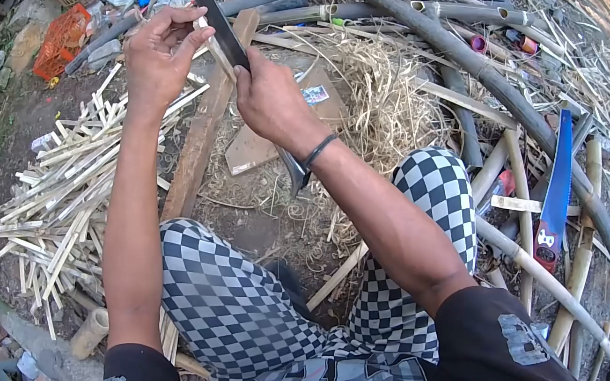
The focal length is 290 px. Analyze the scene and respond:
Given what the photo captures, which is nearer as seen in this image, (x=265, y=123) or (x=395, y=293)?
(x=265, y=123)

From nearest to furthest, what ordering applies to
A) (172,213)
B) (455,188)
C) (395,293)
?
(455,188) < (395,293) < (172,213)

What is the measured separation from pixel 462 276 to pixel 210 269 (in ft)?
1.048

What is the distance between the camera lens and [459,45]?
65.9cm

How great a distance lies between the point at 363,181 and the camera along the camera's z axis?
0.296m

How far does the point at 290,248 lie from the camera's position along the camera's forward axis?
71.7cm

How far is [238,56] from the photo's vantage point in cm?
32.7

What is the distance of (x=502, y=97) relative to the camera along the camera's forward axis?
646mm

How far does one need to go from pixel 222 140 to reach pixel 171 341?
58.7 cm

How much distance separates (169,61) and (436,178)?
344 mm

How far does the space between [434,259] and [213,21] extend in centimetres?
39.6

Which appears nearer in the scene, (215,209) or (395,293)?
(395,293)

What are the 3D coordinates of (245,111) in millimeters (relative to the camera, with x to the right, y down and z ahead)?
(-65, -87, 305)

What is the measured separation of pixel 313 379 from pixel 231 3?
1172 mm

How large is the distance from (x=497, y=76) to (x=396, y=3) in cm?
37.4

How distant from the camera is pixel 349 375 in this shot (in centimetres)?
26.2

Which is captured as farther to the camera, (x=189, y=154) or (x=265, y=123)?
(x=189, y=154)

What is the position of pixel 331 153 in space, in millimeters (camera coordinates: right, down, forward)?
(28, -37, 294)

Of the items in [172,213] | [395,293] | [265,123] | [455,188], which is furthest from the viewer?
[172,213]

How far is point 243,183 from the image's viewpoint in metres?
0.763

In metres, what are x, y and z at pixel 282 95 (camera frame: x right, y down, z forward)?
(-0.022, -0.101, 0.293)

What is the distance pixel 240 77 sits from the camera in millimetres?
323

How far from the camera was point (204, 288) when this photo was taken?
354 millimetres
